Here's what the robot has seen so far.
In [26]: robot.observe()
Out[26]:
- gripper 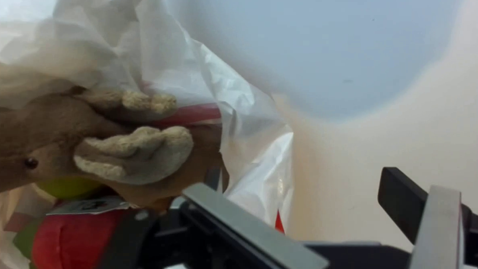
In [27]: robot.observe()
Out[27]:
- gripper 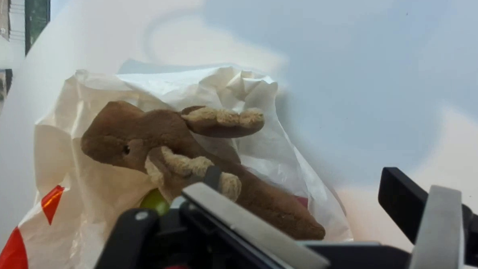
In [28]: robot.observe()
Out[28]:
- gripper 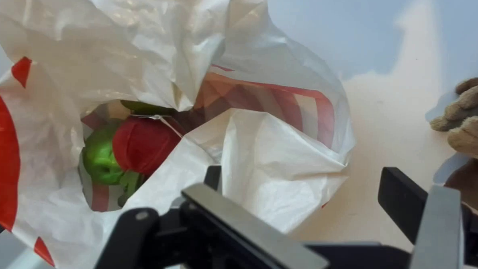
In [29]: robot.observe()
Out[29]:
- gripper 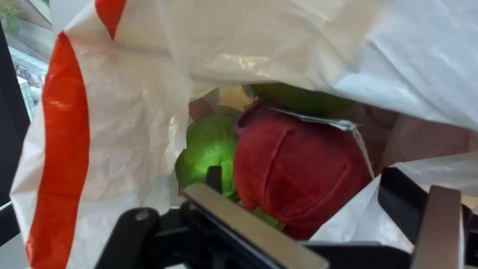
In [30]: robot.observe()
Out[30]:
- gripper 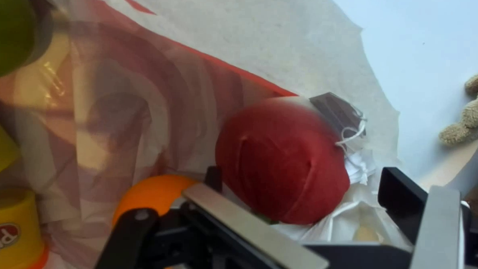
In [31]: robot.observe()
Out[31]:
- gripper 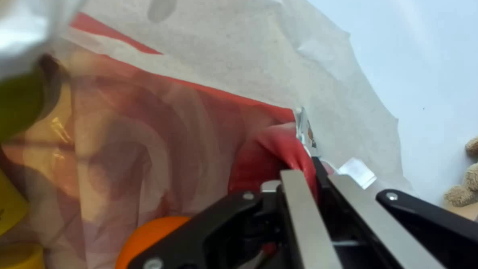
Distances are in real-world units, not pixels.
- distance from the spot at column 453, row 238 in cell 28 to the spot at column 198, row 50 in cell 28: 175 mm.
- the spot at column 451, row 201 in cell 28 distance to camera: 110 mm.
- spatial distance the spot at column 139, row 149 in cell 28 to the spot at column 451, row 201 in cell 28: 281 mm.
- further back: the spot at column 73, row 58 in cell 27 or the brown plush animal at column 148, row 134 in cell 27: The spot at column 73, row 58 in cell 27.
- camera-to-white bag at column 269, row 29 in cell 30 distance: 192 mm.
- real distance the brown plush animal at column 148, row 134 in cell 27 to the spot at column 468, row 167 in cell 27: 259 mm.
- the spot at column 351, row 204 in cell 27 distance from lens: 284 mm.
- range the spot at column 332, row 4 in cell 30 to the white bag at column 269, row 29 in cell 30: 43 mm.
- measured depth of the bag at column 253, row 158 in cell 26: 213 mm.
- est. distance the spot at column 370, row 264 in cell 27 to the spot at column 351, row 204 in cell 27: 215 mm.
